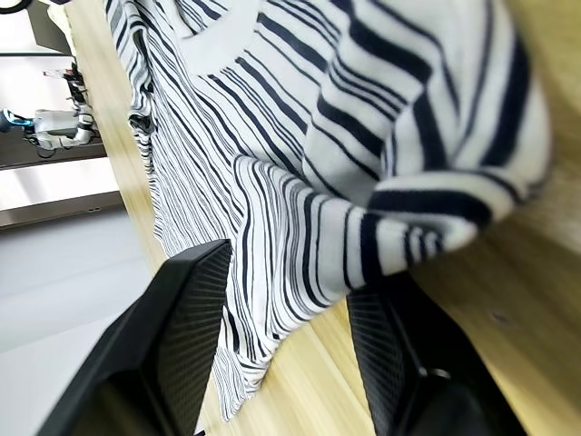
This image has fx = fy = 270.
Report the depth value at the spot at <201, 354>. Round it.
approx. 0.08 m
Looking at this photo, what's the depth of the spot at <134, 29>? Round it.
approx. 0.21 m
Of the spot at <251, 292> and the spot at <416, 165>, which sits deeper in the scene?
the spot at <251, 292>
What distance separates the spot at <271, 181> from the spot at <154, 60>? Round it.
approx. 0.18 m
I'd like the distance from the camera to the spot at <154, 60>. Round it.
approx. 0.21 m
